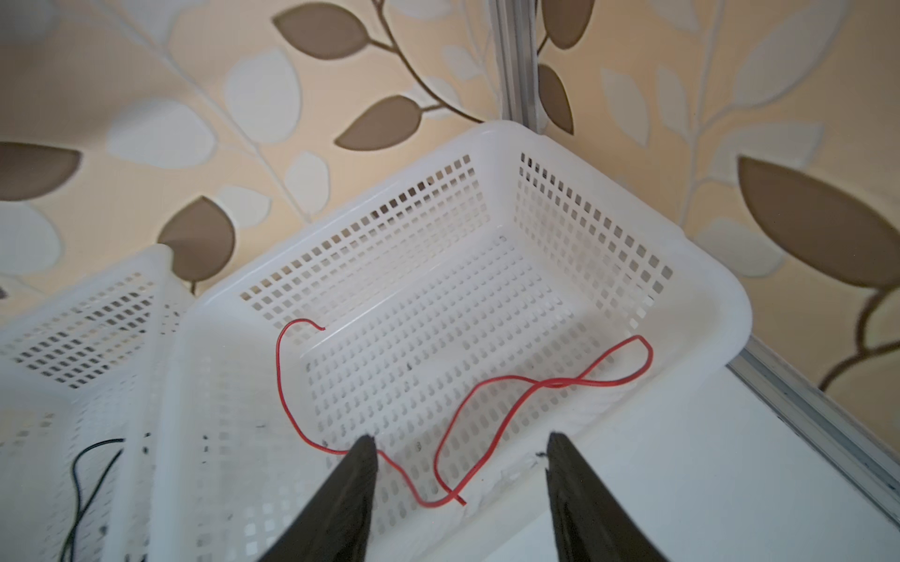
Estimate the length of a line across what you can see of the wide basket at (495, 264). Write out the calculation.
Actual span ≈ 35.4 cm
Edges: (151, 522), (655, 211)
Span in pixels = √((655 - 151)² + (522 - 211)²) = 592 px
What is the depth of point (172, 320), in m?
0.295
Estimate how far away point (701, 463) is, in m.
0.217
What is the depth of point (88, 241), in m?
0.323
